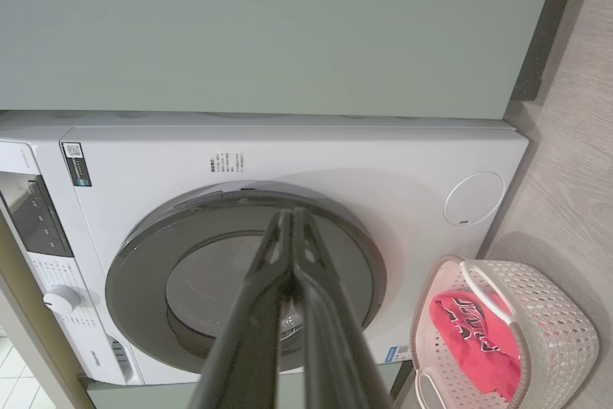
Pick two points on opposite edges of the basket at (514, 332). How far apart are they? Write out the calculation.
True span ~ 31.0 cm
Edges: (411, 332), (596, 332)
Apparent span = 596 - 411 = 185 px
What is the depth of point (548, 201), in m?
0.536
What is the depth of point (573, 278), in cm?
49.1
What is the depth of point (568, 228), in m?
0.500
